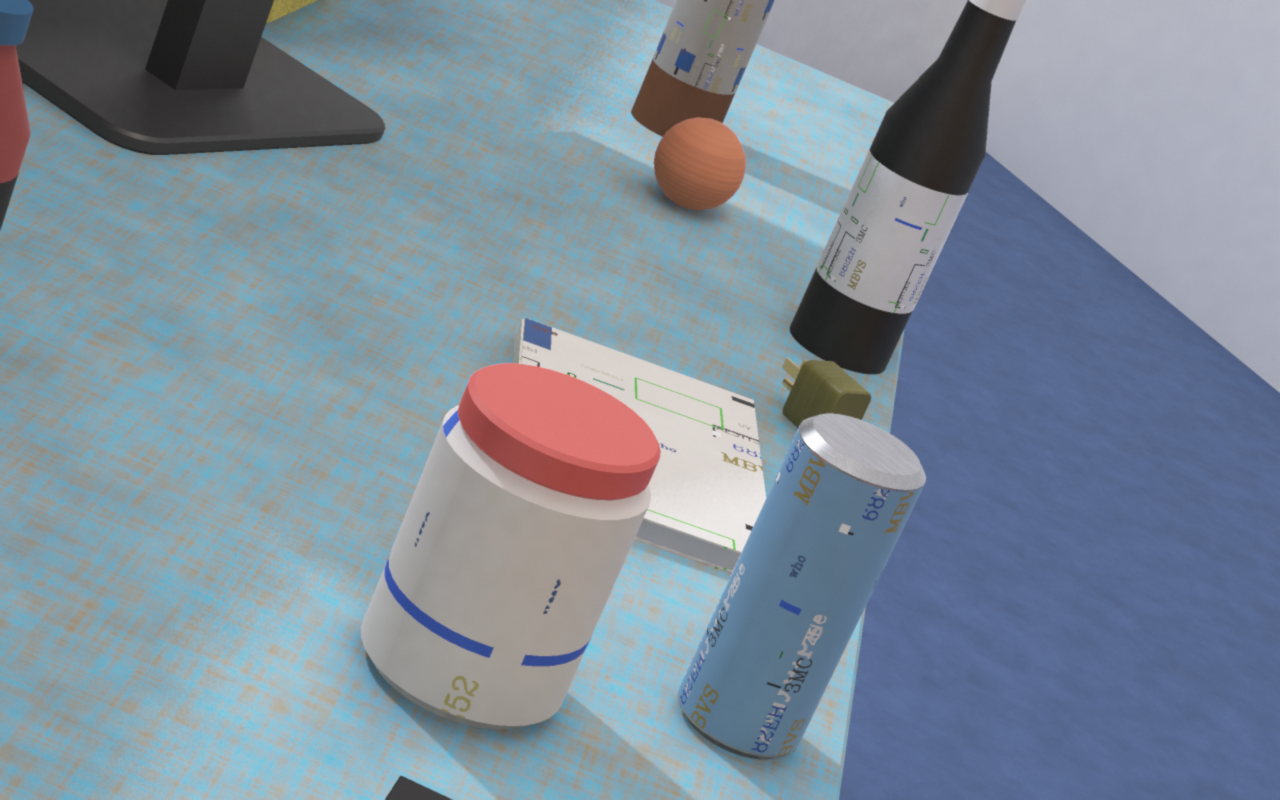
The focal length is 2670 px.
Distance between the bottle seen at (906, 199) and the ball seen at (699, 163) please
19 centimetres
Distance between the charger seen at (822, 391) and the can seen at (800, 585) please
36 centimetres
Distance between point (289, 4) and point (1079, 621) please
206 centimetres
Distance between point (862, 26) and point (497, 171) please
387 centimetres
Distance between point (274, 675) and point (857, 237) please
59 centimetres
What distance is point (497, 171) from the camera at?
157 centimetres
